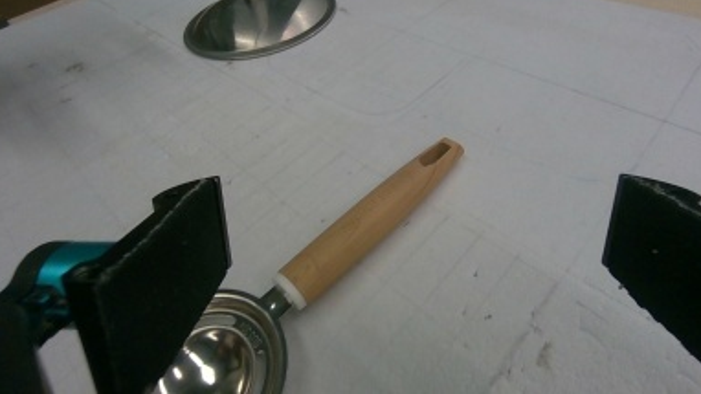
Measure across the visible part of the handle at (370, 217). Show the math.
Real size ≈ 2.0 cm
Endpoints: (357, 203), (385, 235)
Apparent size = √((385 - 357)² + (235 - 203)²) = 43 px
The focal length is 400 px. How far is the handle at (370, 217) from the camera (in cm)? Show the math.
Distance = focal length × real size / apparent size = 400 × 2.0 / 43 = 18.6 cm
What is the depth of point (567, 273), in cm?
16.8
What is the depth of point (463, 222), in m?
0.194
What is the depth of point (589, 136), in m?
0.222
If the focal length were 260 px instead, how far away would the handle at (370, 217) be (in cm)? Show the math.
Distance = focal length × real size / apparent size = 260 × 2.0 / 43 = 12.1 cm
